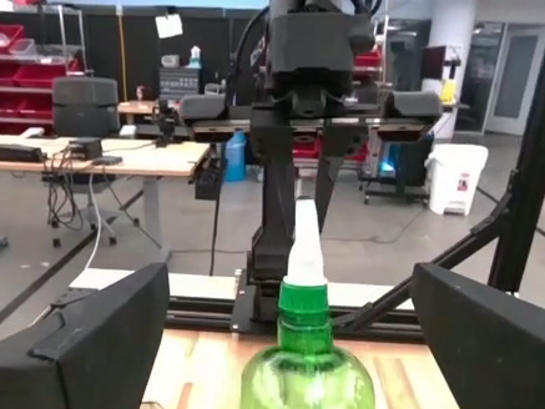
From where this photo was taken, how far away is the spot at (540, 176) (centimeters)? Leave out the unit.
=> 56
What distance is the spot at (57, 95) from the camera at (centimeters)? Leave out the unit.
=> 288
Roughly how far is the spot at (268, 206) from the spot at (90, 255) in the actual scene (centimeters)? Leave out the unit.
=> 242
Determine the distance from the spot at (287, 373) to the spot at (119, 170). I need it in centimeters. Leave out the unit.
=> 184
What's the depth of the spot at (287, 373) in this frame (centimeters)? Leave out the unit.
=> 23
